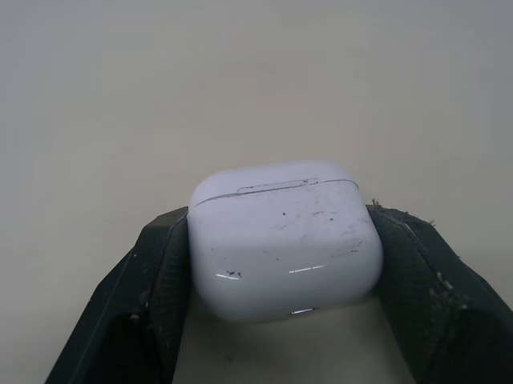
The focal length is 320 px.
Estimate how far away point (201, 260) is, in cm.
7.8
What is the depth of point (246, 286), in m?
0.07
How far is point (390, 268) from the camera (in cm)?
7.7
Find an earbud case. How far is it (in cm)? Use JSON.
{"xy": [284, 241], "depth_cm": 7.8}
